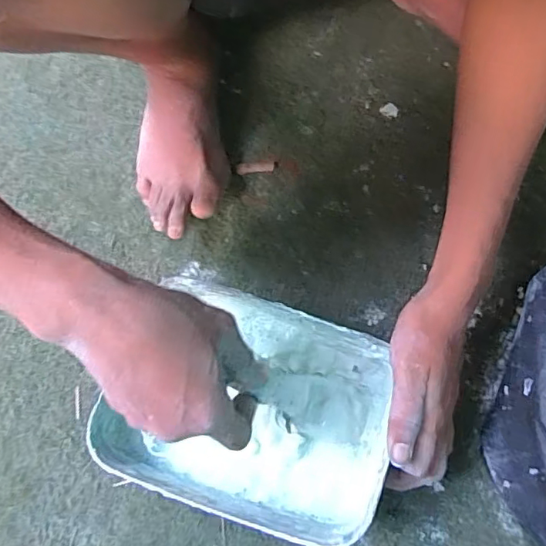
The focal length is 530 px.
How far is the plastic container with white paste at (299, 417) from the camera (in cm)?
38.4
